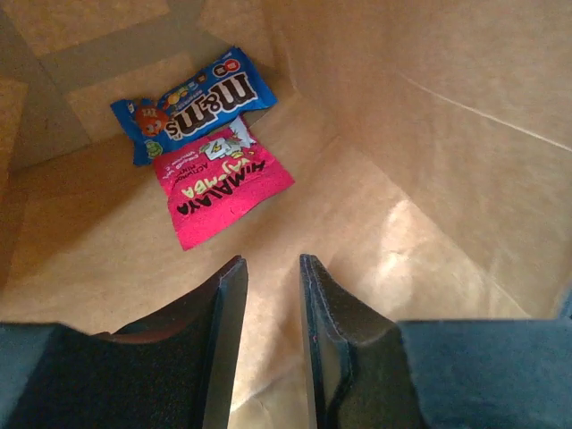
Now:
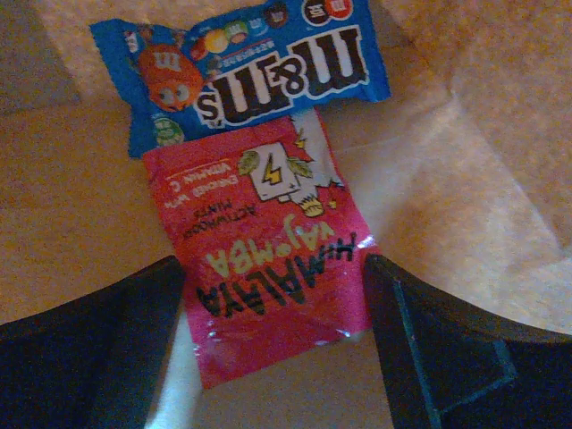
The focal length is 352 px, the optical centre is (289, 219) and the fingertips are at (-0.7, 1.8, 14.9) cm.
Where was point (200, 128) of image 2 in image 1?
[170, 141]
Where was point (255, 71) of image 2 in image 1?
[194, 106]
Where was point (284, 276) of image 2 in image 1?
[222, 186]
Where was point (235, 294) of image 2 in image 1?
[196, 202]
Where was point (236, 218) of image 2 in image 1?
[197, 171]
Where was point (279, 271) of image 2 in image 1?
[219, 185]
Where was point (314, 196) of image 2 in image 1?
[239, 150]
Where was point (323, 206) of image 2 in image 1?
[245, 153]
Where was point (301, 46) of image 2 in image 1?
[215, 88]
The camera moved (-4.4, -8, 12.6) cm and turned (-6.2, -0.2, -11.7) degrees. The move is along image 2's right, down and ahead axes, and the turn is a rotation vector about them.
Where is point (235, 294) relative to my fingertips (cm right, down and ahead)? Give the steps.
Match in image 1: (196, 202)
Lens distortion: small
Corrected for the turn = (196, 202) rotated by (6.2, 0.2, 11.7) degrees = (205, 145)
Parallax in y = 145 - 294 = -149 px
Pixels from centre = 145 - 219 = -74 px
Depth = (focal length * move down - pixels from centre * move ahead) / parallax = (352 * (-8) - (-74) * 12.6) / (-149) = (-2816 - (-932.4)) / (-149) = -1883.6 / (-149) = 12.6 cm
Right of the camera = (x - centre x) * depth / focal length = (235 - 289) * 12.6 / 352 = -1.9 cm
Down from the camera = (y - centre y) * depth / focal length = (294 - 219) * 12.6 / 352 = 2.7 cm
Offset = (right, down, depth) - fingertips = (-1.9, 2.7, 12.6) - (-0.7, 1.8, 14.9) = (-1.2, 0.9, -2.3) cm
Between the fingers? maybe
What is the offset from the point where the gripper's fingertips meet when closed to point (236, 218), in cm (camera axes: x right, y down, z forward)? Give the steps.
Match in image 1: (197, 171)
Lens distortion: small
Corrected for the turn = (197, 171) rotated by (6.2, 0.2, 11.7) degrees = (212, 114)
Parallax in y = 114 - 218 = -104 px
Pixels from centre = 114 - 219 = -105 px
Depth = (focal length * move down - pixels from centre * move ahead) / parallax = (352 * (-8) - (-105) * 12.6) / (-104) = (-2816 - (-1323)) / (-104) = -1493 / (-104) = 14.4 cm
Right of the camera = (x - centre x) * depth / focal length = (236 - 289) * 14.4 / 352 = -2.2 cm
Down from the camera = (y - centre y) * depth / focal length = (218 - 219) * 14.4 / 352 = 0.0 cm
Offset = (right, down, depth) - fingertips = (-2.2, 0.0, 14.4) - (-0.7, 1.8, 14.9) = (-1.5, -1.8, -0.5) cm
Between the fingers? maybe
